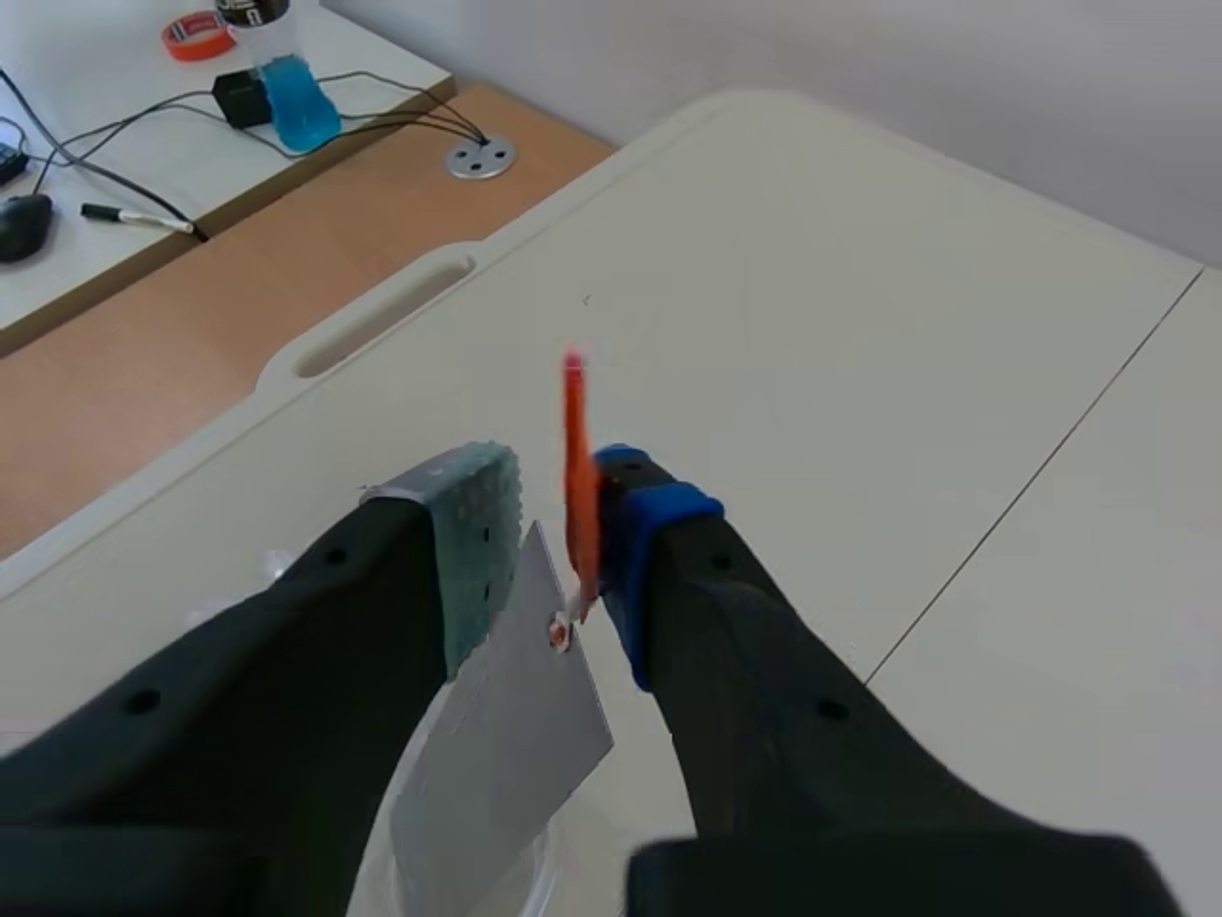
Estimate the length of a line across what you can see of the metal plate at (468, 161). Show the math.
Actual size ≈ 7.7 cm
Opposite edges: (445, 164), (517, 153)
Size in pixels = sqrt((517 - 445)^2 + (164 - 153)^2) = 73 px
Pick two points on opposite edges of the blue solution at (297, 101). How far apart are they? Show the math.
Actual size ≈ 5.7 cm
Opposite edges: (273, 114), (321, 90)
Size in pixels = sqrt((321 - 273)^2 + (114 - 90)^2) = 54 px
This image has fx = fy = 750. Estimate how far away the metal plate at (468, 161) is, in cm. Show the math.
Depth = focal length * actual size / size in pixels = 750 * 7.7 / 73 = 79.1 cm
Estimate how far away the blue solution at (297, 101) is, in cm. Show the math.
Depth = focal length * actual size / size in pixels = 750 * 5.7 / 54 = 79.2 cm
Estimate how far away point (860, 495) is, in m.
0.284
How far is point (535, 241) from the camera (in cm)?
37.7
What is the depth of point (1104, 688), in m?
0.237
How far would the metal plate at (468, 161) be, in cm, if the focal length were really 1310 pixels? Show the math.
Depth = focal length * actual size / size in pixels = 1310 * 7.7 / 73 = 138.2 cm
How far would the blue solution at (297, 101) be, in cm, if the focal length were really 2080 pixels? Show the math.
Depth = focal length * actual size / size in pixels = 2080 * 5.7 / 54 = 219.6 cm
